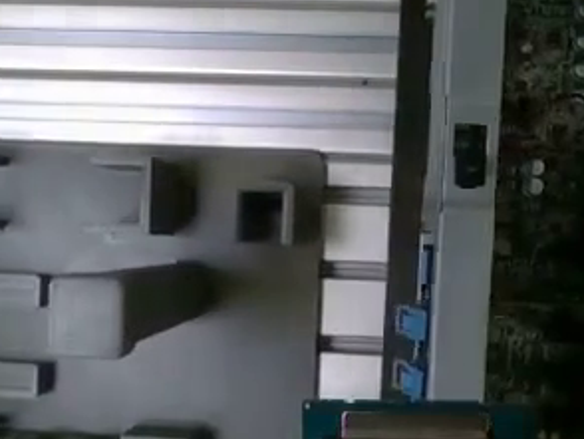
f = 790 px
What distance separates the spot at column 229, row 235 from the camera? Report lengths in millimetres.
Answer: It's roughly 417 mm from the lens.
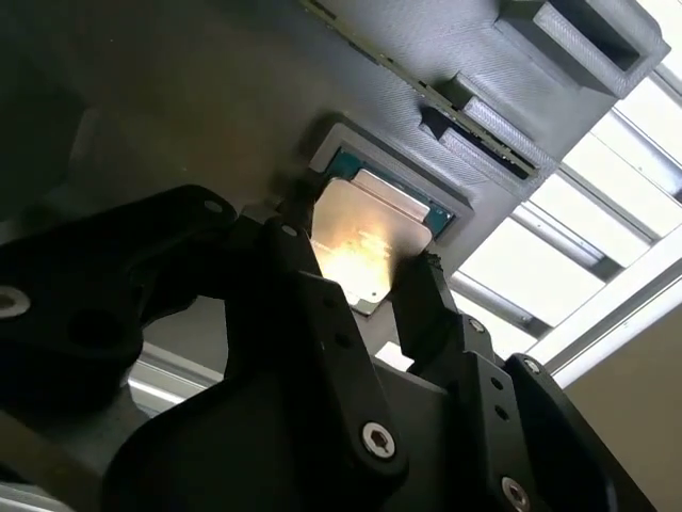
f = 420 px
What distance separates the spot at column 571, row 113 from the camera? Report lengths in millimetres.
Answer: It's roughly 137 mm from the lens.
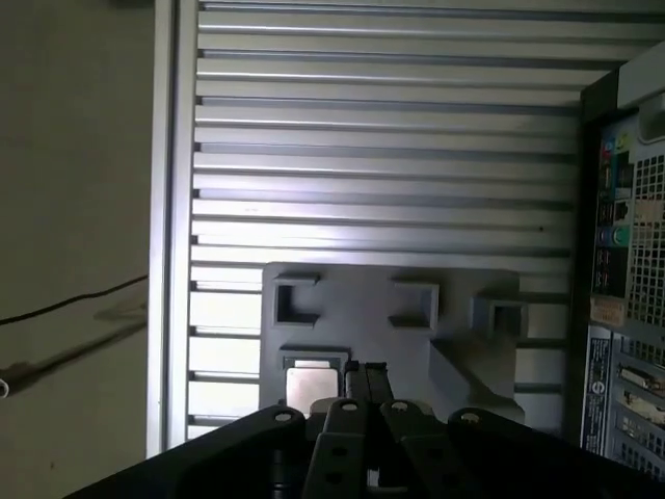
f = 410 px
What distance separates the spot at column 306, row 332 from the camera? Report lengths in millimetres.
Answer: It's roughly 348 mm from the lens.
